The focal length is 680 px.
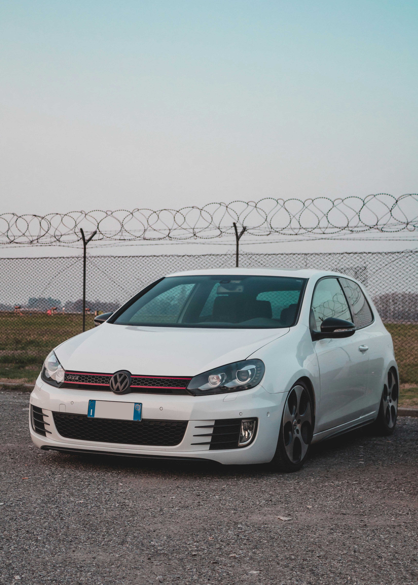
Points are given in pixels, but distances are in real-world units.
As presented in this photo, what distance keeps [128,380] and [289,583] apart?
6.83 feet

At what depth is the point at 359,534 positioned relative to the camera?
357 cm

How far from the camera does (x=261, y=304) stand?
574 centimetres

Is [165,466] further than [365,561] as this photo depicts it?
Yes

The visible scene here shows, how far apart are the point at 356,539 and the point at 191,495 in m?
1.17

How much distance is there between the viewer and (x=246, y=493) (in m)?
4.35

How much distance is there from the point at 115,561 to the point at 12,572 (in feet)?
1.49

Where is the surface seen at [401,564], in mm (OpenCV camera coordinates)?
(886, 1255, 3117)

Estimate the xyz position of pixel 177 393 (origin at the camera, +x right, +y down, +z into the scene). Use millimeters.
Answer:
(-212, 679, 4562)

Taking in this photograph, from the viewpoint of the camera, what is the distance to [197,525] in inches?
144

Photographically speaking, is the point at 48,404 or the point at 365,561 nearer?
the point at 365,561

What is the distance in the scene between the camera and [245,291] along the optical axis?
233 inches

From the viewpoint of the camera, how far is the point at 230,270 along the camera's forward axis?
6355 millimetres

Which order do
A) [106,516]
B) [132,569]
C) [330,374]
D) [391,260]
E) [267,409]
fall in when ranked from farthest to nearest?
[391,260] > [330,374] > [267,409] > [106,516] > [132,569]

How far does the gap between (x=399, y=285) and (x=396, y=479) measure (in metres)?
5.25

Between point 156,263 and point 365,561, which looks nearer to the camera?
point 365,561

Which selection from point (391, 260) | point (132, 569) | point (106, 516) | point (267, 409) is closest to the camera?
point (132, 569)

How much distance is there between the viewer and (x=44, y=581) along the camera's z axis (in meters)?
2.84

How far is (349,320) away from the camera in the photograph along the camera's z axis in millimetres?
6289

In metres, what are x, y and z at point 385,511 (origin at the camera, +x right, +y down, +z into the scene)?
(1.05, 1.31, 4.04)

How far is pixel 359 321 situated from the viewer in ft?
21.2

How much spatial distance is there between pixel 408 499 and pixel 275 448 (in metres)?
0.94

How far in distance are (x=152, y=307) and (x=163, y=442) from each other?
169 centimetres
